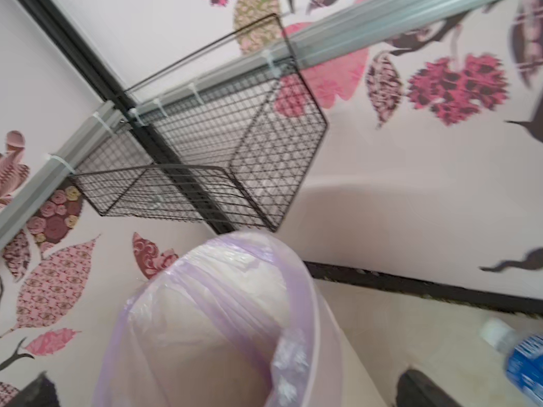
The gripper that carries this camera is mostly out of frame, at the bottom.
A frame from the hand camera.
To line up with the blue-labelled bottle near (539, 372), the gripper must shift right.
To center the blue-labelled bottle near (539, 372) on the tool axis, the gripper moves 327 mm right and 230 mm down.
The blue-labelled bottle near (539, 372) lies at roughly 360 mm from the camera.
